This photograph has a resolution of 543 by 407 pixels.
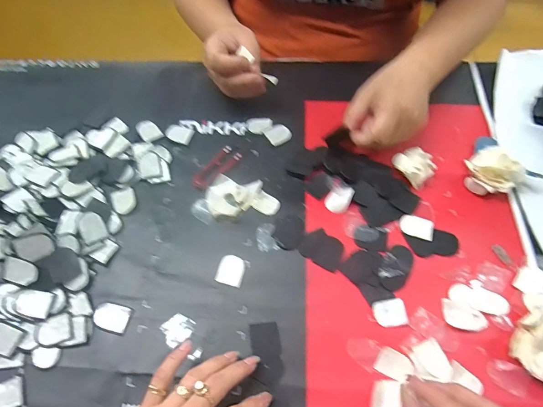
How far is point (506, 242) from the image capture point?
0.380 meters

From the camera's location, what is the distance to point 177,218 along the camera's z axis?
0.383 metres

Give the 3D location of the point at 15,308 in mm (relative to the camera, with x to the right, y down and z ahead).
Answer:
(-241, 99, 312)

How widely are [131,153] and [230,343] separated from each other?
9.67 inches

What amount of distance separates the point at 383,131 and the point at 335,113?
0.088 meters

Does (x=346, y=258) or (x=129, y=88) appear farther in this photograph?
(x=129, y=88)

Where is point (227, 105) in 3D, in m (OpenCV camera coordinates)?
(-0.061, -0.135, 0.492)

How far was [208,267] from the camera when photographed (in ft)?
1.164

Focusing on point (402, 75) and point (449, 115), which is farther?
point (449, 115)

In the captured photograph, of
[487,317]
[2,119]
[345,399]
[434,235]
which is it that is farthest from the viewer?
[2,119]

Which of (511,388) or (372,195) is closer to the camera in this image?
(511,388)

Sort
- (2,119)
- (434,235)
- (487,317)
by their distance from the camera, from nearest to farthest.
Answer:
(487,317) < (434,235) < (2,119)

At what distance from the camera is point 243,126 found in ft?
1.461

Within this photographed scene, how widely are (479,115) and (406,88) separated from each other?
0.473 feet

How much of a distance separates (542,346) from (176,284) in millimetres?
327

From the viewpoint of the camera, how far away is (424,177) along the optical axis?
393 mm

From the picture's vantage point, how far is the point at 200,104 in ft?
1.560

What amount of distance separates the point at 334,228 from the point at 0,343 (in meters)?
0.339

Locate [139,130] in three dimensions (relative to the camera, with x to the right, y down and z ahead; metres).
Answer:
(-0.164, -0.090, 0.430)

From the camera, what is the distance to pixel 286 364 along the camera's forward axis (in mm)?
314

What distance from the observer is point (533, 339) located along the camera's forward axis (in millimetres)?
309

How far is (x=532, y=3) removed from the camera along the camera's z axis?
73.27 inches

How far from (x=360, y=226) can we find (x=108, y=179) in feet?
0.932
